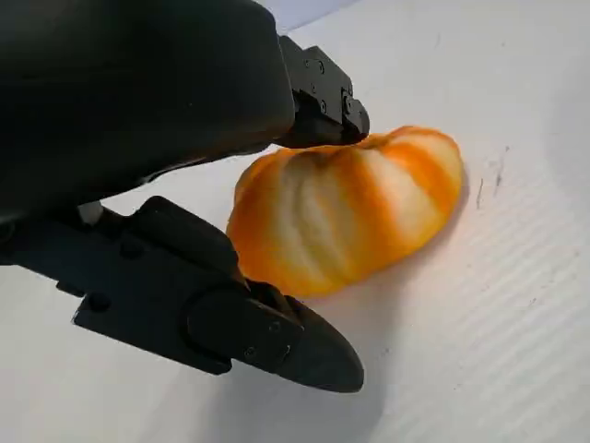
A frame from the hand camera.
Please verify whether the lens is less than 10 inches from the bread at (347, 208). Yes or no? Yes.
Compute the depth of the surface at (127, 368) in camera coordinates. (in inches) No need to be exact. 8 inches.
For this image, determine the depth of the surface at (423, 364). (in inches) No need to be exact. 5 inches.
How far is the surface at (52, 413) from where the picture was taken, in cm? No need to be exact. 20 centimeters.
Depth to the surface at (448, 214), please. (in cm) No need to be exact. 15 centimeters.
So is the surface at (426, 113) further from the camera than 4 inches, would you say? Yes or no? Yes.
